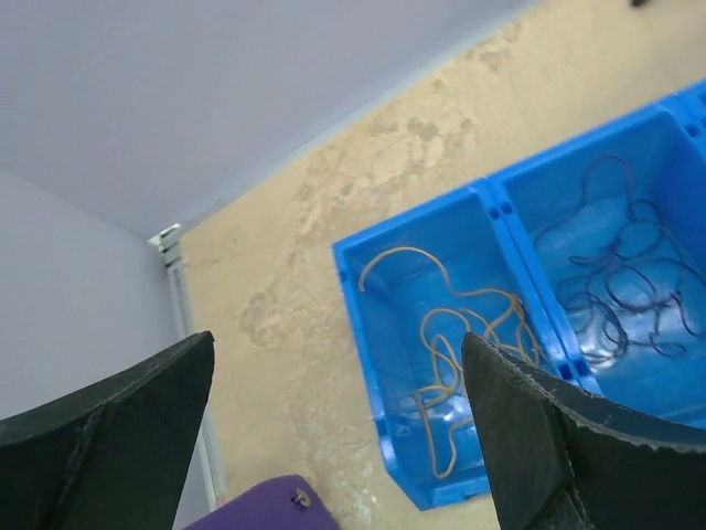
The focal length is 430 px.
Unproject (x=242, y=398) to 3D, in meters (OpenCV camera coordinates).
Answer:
(-0.144, 0.158, 0.524)

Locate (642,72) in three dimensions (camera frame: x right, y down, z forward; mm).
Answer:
(305, -212, 459)

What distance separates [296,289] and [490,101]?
1.096 ft

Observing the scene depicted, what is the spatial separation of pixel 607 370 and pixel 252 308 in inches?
16.05

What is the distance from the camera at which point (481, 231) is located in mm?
424

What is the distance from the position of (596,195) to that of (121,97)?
52.9 centimetres

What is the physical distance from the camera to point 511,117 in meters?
0.504

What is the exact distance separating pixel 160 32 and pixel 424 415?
487mm

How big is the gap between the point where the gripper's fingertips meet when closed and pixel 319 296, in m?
0.382

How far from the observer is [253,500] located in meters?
0.380

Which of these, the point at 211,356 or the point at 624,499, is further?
the point at 211,356

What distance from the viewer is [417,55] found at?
0.581m

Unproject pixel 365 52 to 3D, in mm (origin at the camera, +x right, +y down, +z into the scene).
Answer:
(7, -282, 559)

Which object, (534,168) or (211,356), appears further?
(534,168)

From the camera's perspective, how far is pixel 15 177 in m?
0.534

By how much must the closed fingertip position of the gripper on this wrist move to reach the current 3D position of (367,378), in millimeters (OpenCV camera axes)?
(15, 65, 202)

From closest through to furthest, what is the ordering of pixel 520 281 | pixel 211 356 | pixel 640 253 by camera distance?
pixel 211 356
pixel 520 281
pixel 640 253

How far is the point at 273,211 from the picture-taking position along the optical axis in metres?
0.605

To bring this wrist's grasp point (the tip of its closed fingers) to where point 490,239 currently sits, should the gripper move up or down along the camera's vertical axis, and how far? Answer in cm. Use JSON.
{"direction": "up", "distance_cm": 5.5}

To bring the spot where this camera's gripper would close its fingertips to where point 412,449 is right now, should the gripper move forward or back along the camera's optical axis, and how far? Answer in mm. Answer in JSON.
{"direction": "forward", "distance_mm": 213}

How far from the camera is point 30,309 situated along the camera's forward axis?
465 mm

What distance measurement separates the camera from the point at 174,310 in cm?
64.8

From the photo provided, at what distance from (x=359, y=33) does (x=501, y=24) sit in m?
0.188

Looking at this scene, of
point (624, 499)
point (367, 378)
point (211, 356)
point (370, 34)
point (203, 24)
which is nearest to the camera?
point (624, 499)

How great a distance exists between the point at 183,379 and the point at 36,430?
0.051 m

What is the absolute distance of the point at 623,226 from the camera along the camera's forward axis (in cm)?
40.9

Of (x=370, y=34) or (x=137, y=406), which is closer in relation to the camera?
(x=137, y=406)
